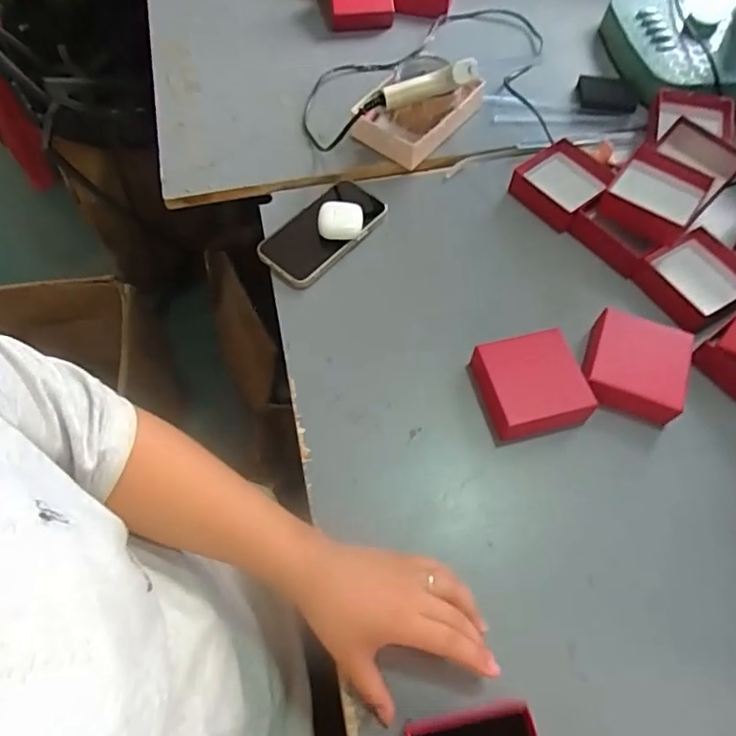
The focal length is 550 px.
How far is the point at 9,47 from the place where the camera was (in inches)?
43.34

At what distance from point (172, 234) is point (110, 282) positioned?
0.766ft

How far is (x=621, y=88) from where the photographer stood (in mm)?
748

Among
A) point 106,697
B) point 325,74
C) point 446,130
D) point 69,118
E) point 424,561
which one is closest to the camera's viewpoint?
point 106,697

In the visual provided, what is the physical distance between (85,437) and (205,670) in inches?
7.25

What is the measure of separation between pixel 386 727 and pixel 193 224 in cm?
97.5

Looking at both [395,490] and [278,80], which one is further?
[278,80]

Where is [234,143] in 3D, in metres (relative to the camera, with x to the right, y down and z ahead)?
(-0.173, -0.290, 0.711)

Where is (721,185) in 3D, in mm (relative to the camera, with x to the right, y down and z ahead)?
(398, -205, 620)

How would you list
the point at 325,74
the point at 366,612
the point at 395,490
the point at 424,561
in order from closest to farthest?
the point at 366,612 < the point at 424,561 < the point at 395,490 < the point at 325,74

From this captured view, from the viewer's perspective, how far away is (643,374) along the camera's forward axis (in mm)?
515

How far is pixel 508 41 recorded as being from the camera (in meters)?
0.808

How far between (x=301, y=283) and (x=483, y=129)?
0.334m

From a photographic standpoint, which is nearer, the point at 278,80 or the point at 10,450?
the point at 10,450

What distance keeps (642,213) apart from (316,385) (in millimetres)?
386

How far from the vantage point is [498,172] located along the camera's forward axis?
0.684m

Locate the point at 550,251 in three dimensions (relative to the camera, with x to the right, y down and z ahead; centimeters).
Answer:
(21.5, -13.8, 64.9)

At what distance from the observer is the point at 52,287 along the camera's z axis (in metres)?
1.014

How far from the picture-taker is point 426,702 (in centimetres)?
41.2

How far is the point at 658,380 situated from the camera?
0.512 meters

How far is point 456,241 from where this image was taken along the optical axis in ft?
2.203

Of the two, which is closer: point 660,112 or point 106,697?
point 106,697

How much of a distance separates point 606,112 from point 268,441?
650mm
